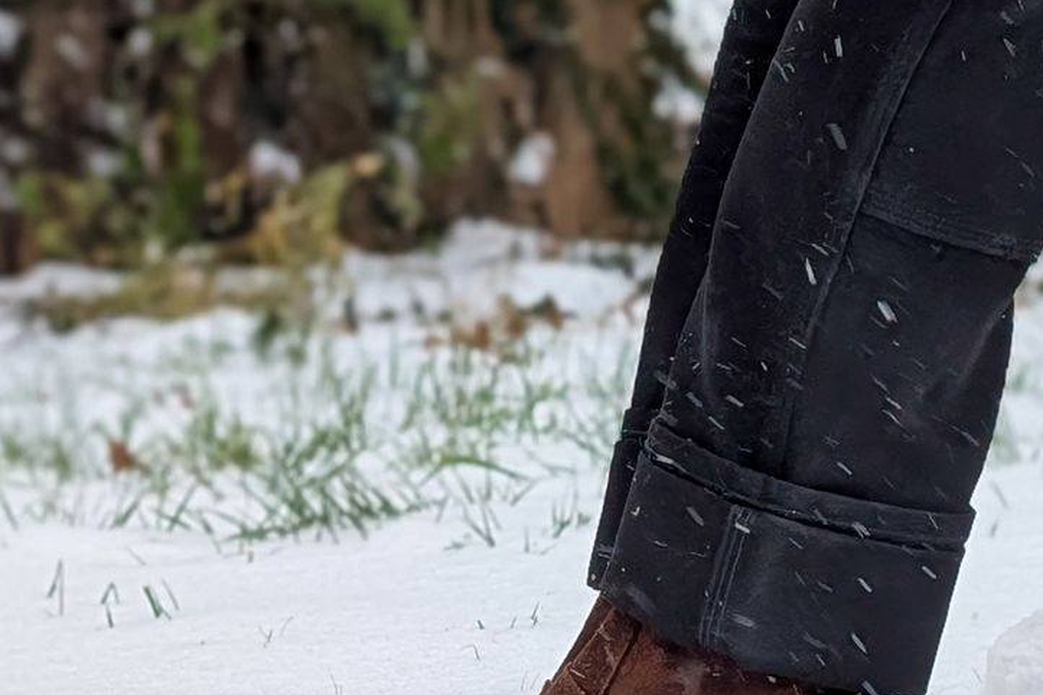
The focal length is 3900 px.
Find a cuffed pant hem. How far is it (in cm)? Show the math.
Pixel: (781, 568)
Edges: (619, 518), (941, 619)
Size in the image = √((941 - 619)² + (619 - 518)²) = 337 px
Actual size ≈ 13.3 cm
Depth = focal length × actual size / size in the image = 3900 × 13.3 / 337 = 153.9 cm
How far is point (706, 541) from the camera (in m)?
1.54
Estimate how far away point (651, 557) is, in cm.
155.8
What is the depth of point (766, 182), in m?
1.54
